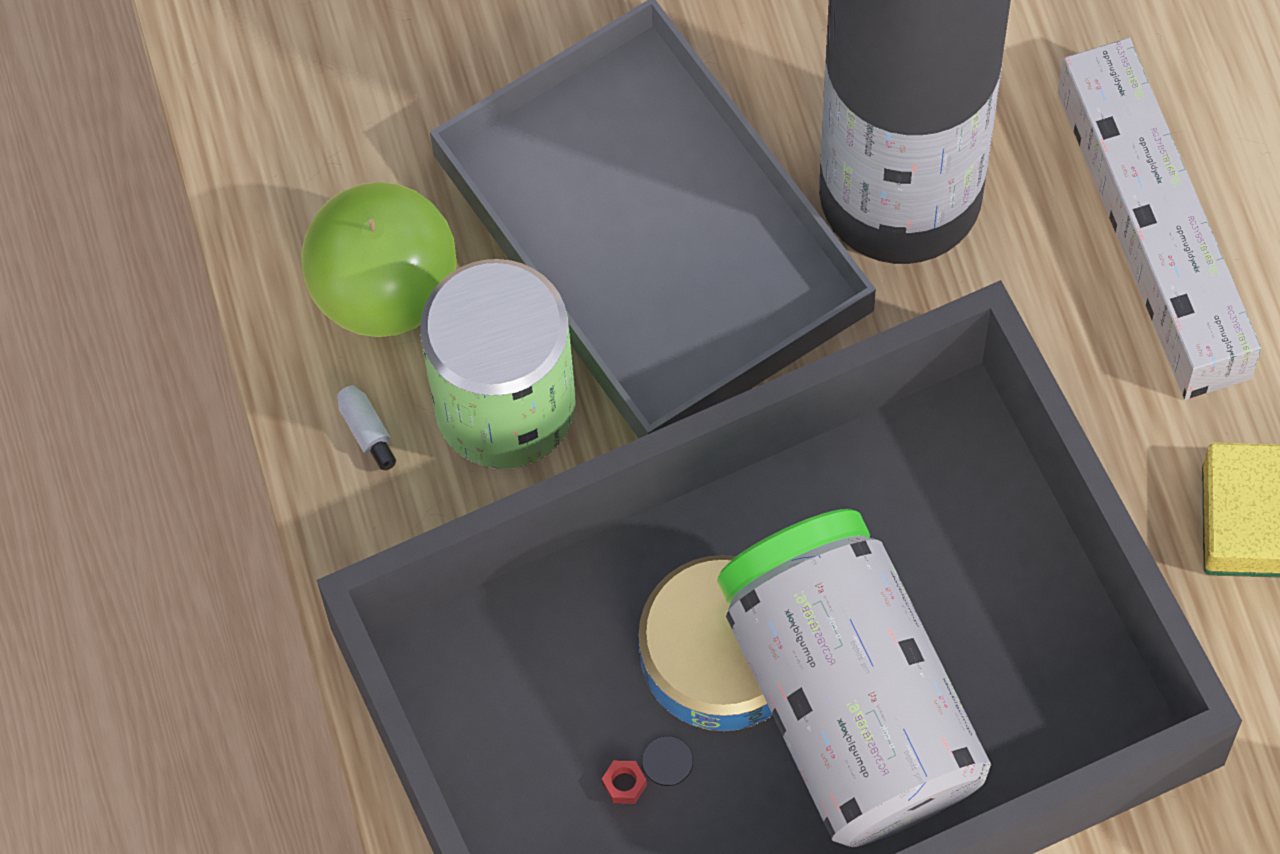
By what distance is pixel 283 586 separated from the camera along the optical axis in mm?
2744

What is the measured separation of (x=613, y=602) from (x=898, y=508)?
15.6cm

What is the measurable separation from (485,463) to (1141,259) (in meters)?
0.36

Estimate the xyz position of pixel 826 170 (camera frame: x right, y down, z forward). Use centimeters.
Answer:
(9.7, -13.4, 205.4)

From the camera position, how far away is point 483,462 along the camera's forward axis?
6.707 ft

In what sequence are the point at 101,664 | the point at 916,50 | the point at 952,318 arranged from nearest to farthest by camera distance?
the point at 916,50, the point at 952,318, the point at 101,664

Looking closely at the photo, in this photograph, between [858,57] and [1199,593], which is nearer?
[858,57]

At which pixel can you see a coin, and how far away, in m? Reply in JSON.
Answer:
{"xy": [667, 761], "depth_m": 1.987}

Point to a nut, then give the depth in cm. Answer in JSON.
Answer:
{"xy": [620, 769], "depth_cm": 198.1}

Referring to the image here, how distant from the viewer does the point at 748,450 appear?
79.81 inches

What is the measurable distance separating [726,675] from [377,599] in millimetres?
180

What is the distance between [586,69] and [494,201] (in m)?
0.09

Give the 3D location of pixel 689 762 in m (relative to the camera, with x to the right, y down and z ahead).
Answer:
(0.025, 0.169, 1.987)

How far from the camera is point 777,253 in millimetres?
2093

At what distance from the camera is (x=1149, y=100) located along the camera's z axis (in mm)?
2078

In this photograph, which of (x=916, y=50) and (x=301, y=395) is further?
(x=301, y=395)

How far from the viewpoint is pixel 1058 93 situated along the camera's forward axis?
2125mm

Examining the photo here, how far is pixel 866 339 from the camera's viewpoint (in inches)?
78.55

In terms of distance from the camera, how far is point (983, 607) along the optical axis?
2.02 metres
